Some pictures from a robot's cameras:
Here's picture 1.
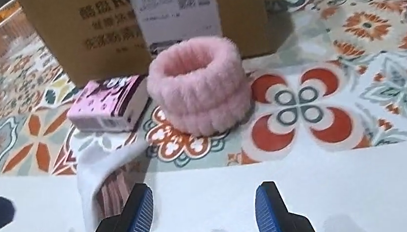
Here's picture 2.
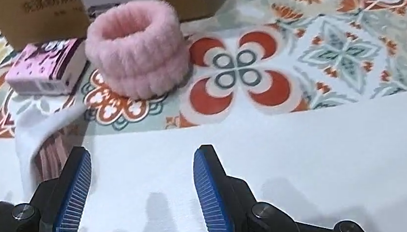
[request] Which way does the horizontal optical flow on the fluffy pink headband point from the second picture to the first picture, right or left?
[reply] right
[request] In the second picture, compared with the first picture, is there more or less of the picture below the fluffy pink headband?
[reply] more
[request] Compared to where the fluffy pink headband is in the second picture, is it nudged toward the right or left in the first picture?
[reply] right
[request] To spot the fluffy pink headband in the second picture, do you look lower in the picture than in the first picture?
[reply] no
